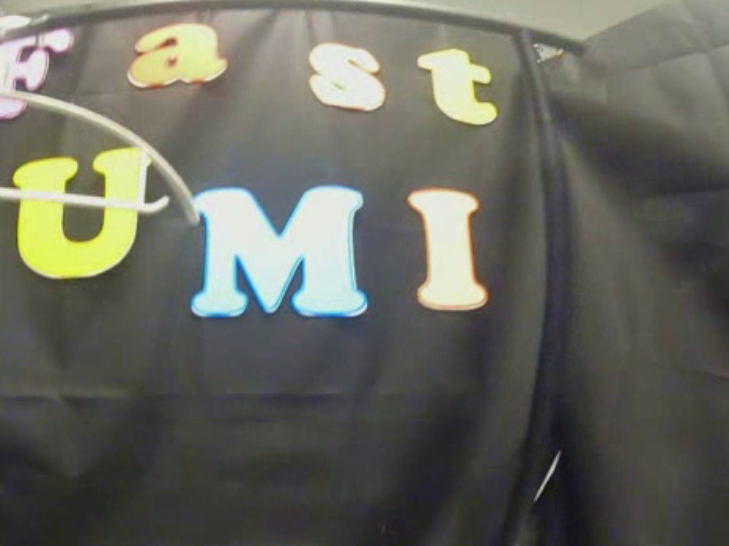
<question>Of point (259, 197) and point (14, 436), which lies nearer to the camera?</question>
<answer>point (14, 436)</answer>
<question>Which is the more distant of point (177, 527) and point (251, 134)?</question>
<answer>point (251, 134)</answer>
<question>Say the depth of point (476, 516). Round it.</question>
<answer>105 cm</answer>
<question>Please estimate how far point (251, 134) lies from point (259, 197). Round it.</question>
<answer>18 cm</answer>
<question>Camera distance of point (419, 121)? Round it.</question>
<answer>117 cm</answer>
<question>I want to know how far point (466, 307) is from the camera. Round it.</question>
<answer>107 cm</answer>
